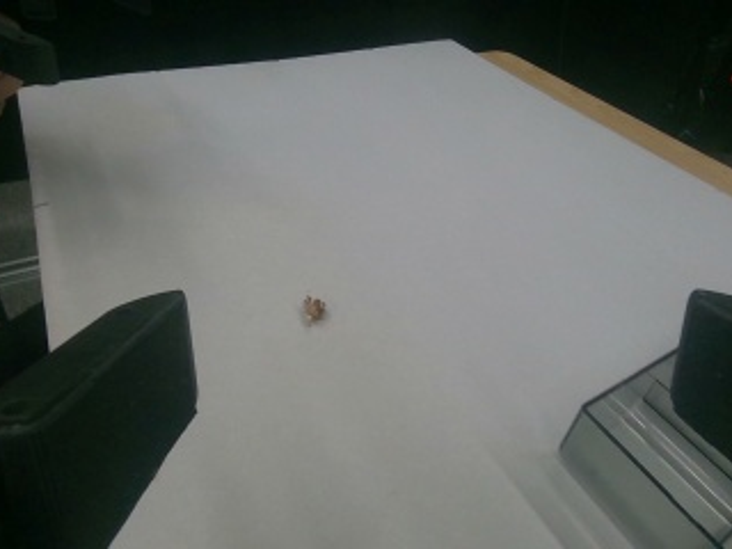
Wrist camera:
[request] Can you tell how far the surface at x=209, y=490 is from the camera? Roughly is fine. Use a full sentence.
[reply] The z-distance from the camera to the surface at x=209, y=490 is 208 mm.
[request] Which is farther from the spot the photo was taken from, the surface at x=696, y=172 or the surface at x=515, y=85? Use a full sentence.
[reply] In terms of distance to the camera, between the surface at x=696, y=172 and the surface at x=515, y=85 the larger belongs to the surface at x=515, y=85.
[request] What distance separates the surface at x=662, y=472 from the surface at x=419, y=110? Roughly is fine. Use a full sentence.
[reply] Taking depth into account, the surface at x=662, y=472 and the surface at x=419, y=110 are 385 mm apart.
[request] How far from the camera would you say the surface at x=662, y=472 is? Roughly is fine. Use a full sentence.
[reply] Seen from the camera, the surface at x=662, y=472 lies at a depth of 221 mm.
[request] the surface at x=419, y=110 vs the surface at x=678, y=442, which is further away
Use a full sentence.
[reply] In terms of distance to the camera, between the surface at x=419, y=110 and the surface at x=678, y=442 the larger belongs to the surface at x=419, y=110.
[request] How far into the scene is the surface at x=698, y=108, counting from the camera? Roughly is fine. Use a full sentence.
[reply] The distance from the camera to the surface at x=698, y=108 is 1853 mm.
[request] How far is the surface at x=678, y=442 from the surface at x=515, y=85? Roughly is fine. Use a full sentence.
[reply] Going straight from the surface at x=678, y=442 to the surface at x=515, y=85 covers 448 mm.
